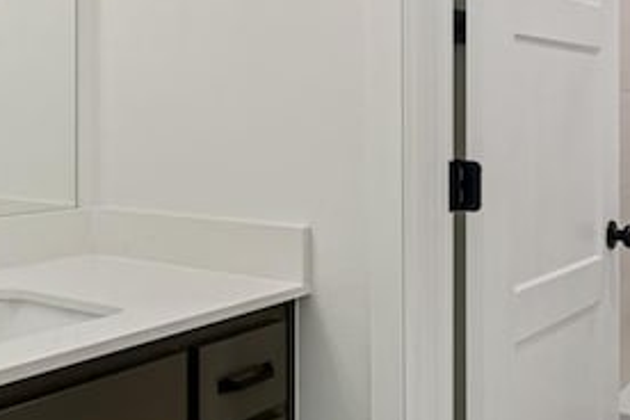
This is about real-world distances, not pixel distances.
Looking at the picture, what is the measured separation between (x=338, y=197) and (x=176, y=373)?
0.43 meters

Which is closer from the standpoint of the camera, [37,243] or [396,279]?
[396,279]

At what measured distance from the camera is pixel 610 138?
2.08 metres

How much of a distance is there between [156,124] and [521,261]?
81 centimetres

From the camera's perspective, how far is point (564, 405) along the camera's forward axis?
6.39 ft

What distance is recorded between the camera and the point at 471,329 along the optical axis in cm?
164

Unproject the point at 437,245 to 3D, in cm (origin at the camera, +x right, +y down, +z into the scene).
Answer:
(22, 6, 156)

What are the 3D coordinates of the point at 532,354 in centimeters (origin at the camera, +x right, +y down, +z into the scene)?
(45, 29, 180)

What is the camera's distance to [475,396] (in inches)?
64.8

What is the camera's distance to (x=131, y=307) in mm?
1476

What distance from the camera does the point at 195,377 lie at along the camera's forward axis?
1437 millimetres

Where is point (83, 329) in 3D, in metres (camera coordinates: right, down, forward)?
(-0.35, 0.18, 1.33)

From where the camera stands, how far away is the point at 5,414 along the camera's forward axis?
1168 mm

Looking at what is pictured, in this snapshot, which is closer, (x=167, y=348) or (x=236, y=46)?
(x=167, y=348)

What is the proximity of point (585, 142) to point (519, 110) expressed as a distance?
365mm

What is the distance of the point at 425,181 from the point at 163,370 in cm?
54

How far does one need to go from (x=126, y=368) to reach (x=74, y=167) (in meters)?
0.75

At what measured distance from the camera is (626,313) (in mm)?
2895

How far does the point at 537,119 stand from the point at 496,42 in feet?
0.81

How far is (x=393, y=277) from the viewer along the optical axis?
152cm
